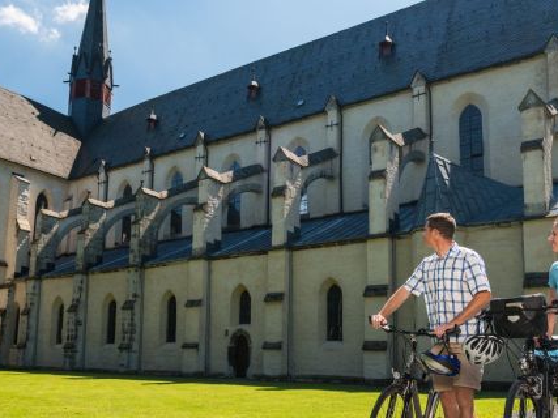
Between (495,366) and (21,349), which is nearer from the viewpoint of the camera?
(495,366)

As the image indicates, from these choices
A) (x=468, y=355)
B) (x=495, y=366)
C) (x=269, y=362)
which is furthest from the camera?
(x=269, y=362)

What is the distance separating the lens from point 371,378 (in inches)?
844

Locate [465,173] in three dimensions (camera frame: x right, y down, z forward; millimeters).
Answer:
(5699, -1099, 23137)

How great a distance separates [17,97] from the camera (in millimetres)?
42189

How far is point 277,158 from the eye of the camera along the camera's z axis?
83.3ft

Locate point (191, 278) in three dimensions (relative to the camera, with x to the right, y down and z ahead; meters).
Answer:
(-3.22, 2.57, 27.21)

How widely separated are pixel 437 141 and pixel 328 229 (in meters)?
4.96

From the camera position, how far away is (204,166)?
101ft

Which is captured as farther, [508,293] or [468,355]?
[508,293]

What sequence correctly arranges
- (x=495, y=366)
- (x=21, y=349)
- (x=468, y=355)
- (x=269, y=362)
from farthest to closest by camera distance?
(x=21, y=349)
(x=269, y=362)
(x=495, y=366)
(x=468, y=355)

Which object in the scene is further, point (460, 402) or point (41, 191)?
point (41, 191)

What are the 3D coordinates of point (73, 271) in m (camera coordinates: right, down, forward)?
(-9.01, 2.73, 32.28)

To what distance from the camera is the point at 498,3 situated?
91.9 feet

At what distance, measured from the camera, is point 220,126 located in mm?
34559

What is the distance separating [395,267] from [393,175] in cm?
293

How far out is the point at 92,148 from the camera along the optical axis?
1664 inches

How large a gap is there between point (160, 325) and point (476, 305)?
2389 centimetres

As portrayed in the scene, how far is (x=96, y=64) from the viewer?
157ft

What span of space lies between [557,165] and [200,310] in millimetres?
12782

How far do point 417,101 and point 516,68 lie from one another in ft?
11.5

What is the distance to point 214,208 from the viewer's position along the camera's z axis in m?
27.6

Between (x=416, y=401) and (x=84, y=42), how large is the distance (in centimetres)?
4668
